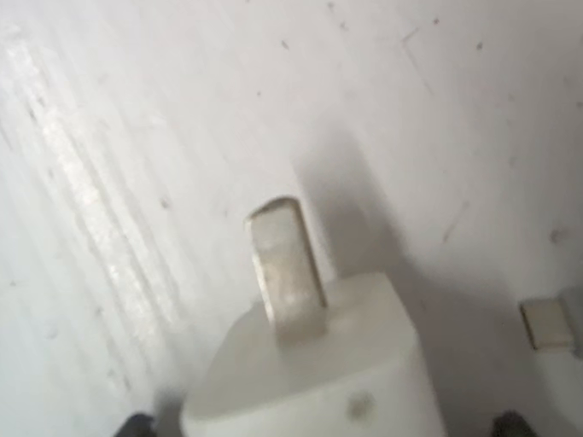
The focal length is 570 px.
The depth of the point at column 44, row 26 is 3.9 inches.
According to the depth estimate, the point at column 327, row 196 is 4.0 inches from the camera.
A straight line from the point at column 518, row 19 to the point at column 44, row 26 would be 3.3 inches long.
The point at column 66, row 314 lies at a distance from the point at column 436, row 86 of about 2.9 inches.
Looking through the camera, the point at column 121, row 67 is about 3.9 inches away.
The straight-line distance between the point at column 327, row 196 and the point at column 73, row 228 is 1.7 inches.
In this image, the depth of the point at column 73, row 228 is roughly 4.1 inches.
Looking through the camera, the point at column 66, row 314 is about 4.1 inches away.
